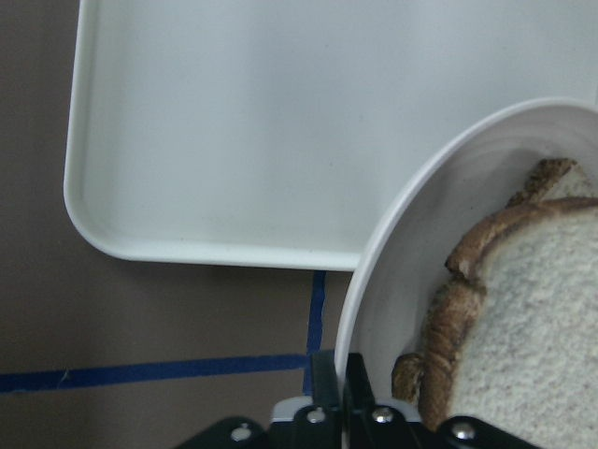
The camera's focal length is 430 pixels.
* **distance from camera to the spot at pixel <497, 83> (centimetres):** 30.3
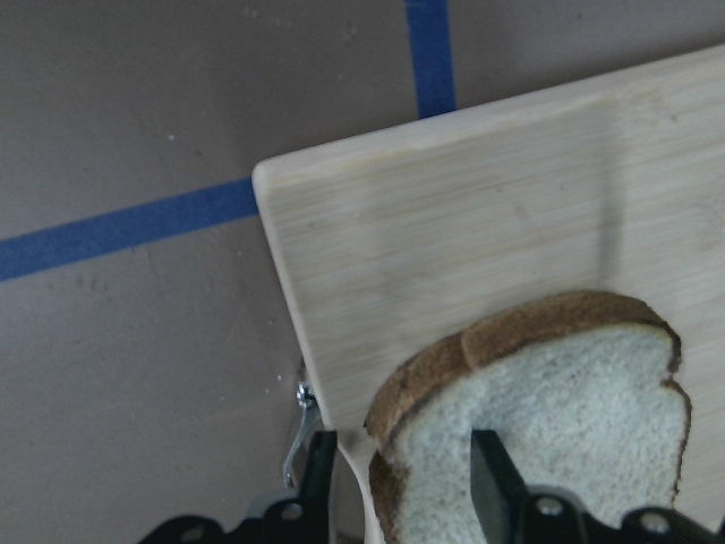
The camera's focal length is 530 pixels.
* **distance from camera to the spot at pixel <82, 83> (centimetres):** 11.1
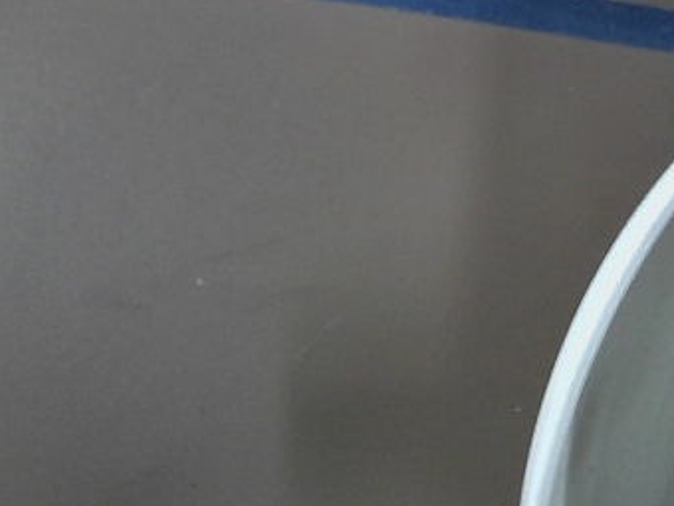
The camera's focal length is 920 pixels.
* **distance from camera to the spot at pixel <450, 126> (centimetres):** 20.6
